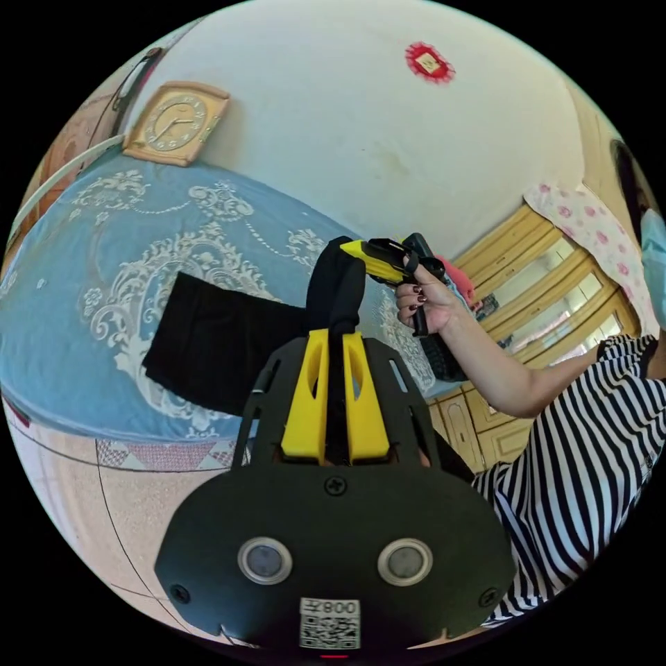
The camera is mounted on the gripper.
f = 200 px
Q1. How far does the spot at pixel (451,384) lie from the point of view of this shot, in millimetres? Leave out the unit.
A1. 1063

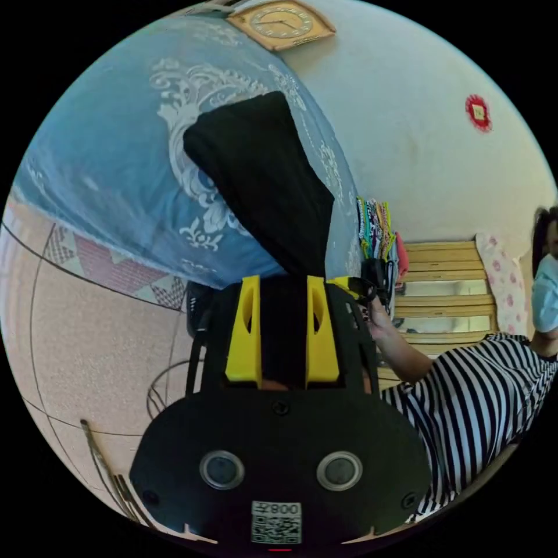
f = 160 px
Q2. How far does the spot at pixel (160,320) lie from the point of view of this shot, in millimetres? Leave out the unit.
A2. 610

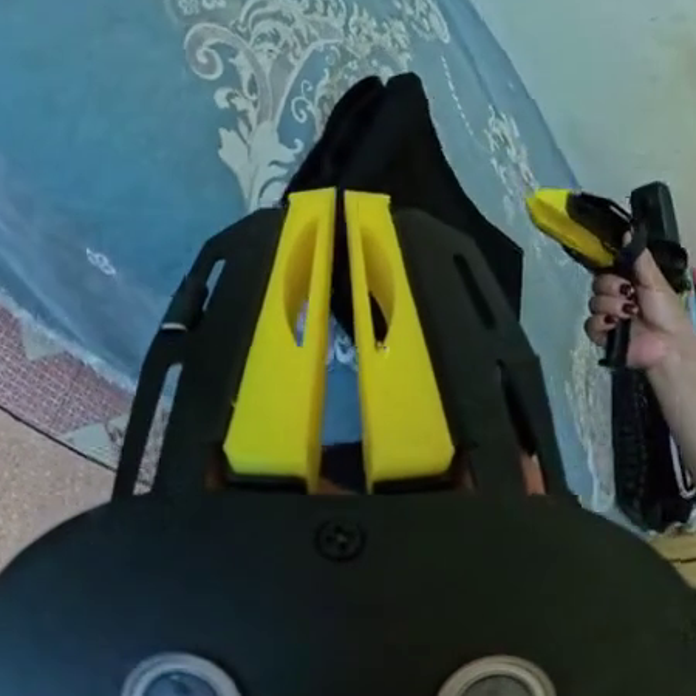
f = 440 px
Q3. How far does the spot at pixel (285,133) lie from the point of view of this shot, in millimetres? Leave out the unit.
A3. 359

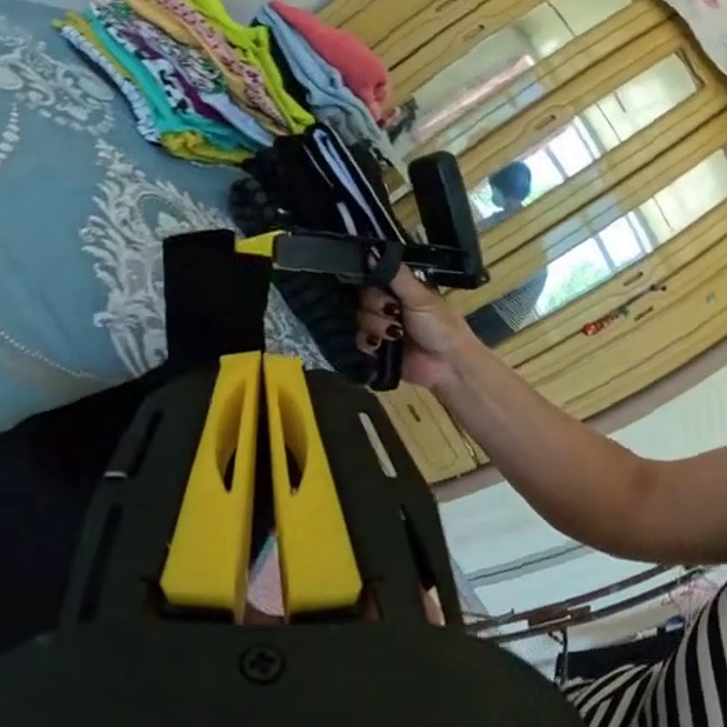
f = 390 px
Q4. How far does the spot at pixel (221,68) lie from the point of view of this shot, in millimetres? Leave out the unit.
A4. 475

